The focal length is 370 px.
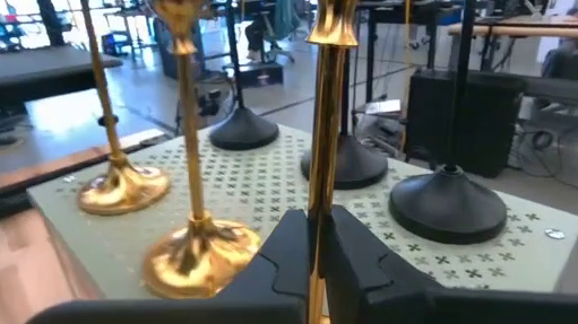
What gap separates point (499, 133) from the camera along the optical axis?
2.065 meters

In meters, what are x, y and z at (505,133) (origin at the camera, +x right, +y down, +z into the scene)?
(1.191, -0.156, 2.047)

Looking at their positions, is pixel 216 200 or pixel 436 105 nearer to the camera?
pixel 216 200

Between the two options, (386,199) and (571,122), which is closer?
(386,199)

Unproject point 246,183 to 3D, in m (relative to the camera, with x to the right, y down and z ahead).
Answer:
(-0.034, 0.017, 0.285)

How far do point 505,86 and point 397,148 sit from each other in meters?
0.764

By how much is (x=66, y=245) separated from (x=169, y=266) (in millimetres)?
84

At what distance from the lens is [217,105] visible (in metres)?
2.797

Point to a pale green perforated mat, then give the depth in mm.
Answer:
(291, 199), 262 mm

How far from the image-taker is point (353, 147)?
0.283m

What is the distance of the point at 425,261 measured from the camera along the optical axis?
7.80 inches

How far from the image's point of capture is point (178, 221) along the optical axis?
0.241 meters

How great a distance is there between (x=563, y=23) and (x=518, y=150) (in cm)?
80.1

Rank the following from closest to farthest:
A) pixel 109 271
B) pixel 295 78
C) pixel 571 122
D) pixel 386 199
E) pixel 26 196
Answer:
pixel 109 271 → pixel 386 199 → pixel 26 196 → pixel 571 122 → pixel 295 78

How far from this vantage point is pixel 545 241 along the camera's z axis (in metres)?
0.208

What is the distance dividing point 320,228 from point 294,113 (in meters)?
3.306

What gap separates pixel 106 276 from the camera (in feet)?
0.643

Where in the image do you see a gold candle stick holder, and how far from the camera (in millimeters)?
(327,124), 91 millimeters

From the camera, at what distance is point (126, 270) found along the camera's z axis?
19.9cm
